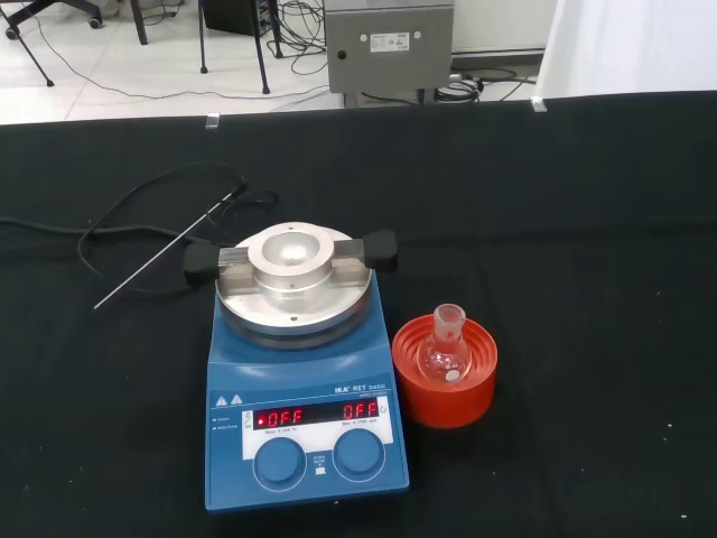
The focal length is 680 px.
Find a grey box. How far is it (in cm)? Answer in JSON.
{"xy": [390, 43], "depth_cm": 229.4}
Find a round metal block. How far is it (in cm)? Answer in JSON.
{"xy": [294, 277], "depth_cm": 58.5}
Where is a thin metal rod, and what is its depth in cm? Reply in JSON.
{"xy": [133, 276], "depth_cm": 76.7}
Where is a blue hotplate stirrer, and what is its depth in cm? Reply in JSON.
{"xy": [304, 404], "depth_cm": 56.2}
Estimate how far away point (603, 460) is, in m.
0.58
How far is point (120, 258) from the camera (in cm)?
79.7
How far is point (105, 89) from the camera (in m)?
2.70
